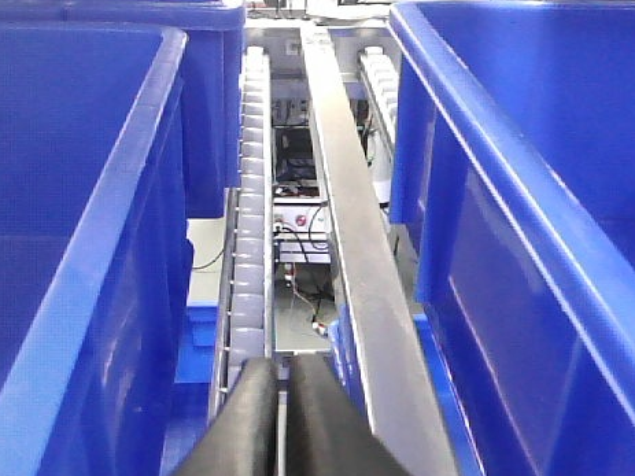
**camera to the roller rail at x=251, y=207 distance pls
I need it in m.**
0.592 m

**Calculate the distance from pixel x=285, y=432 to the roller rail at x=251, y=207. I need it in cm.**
49.0 cm

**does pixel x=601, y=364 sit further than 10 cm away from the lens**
Yes

